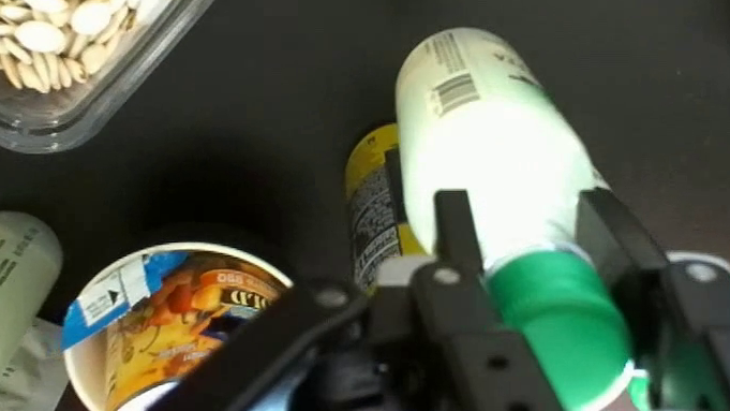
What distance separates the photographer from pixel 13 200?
0.394 metres

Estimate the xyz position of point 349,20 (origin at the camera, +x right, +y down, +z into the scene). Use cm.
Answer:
(-0.7, -8.5, 35.9)

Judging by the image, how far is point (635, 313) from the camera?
140 millimetres

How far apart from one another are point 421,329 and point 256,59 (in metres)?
0.270

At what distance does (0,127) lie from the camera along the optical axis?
0.303 meters

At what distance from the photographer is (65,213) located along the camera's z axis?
0.398 m

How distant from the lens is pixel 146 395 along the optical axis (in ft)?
1.039

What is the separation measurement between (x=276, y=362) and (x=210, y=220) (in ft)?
1.003

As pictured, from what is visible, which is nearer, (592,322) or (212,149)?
(592,322)

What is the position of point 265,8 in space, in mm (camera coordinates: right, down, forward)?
(-45, -90, 354)

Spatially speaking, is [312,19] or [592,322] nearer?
[592,322]

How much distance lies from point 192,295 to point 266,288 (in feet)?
0.111

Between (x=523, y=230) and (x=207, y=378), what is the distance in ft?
0.255

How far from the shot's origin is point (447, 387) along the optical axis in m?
0.097

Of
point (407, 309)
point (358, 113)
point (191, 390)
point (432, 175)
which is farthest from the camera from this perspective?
point (358, 113)

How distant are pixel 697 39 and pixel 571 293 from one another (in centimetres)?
28.3

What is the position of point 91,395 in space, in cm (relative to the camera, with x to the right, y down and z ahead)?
(-12.4, 8.6, 36.8)

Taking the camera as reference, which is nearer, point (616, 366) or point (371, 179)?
point (616, 366)

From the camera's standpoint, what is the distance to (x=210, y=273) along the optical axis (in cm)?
35.1

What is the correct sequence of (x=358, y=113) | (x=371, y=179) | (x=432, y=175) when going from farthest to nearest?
1. (x=358, y=113)
2. (x=371, y=179)
3. (x=432, y=175)

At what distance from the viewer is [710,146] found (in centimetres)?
39.8

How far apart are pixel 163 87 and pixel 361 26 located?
0.098 meters

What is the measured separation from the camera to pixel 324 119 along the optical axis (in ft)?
1.251
